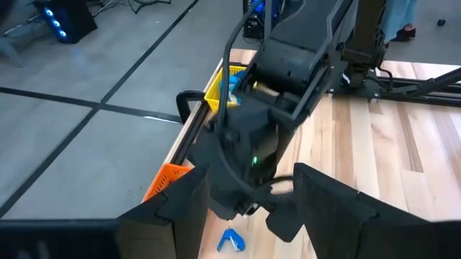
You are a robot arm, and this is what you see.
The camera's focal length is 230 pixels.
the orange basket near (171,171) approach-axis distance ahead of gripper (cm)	31.2
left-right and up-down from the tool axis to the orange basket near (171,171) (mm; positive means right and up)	-131, -177
